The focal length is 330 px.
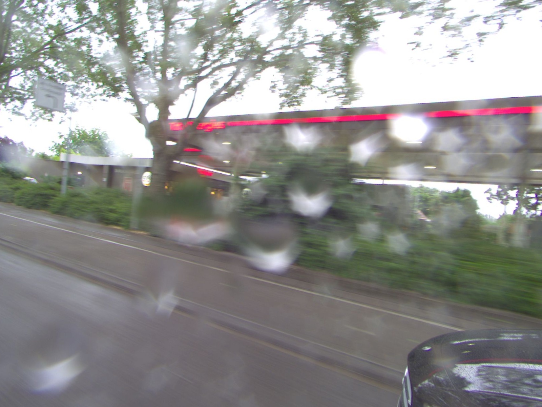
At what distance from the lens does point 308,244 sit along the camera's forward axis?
8666 mm

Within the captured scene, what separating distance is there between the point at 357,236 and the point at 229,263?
3422 millimetres

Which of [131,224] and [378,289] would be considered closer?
[378,289]

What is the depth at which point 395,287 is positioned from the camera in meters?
7.13

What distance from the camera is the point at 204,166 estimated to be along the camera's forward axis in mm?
36019

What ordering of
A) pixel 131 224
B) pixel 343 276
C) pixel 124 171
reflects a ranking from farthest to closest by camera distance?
pixel 124 171, pixel 131 224, pixel 343 276

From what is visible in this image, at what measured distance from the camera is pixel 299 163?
886 centimetres

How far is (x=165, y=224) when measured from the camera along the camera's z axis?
1084 centimetres

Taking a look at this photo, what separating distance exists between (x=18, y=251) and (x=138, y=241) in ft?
9.86

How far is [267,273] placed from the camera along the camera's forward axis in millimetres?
8987

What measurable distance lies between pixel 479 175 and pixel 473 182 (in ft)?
12.2

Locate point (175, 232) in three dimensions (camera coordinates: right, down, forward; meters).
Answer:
(-2.97, 0.88, 10.29)

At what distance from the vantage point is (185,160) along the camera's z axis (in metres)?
33.1

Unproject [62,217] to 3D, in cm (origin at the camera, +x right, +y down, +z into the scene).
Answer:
(-862, 55, 1358)

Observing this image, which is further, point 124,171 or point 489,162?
point 124,171

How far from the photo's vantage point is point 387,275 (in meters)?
7.46

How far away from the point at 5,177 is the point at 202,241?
869 inches

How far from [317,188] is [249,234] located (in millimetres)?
2216

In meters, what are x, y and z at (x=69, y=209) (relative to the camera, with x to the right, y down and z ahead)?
(-8.17, 0.21, 13.30)

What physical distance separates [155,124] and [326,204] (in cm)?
1175

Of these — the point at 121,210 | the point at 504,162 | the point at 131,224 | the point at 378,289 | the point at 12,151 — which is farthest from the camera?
the point at 12,151

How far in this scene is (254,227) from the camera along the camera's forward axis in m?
9.38

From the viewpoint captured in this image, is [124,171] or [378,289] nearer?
[378,289]
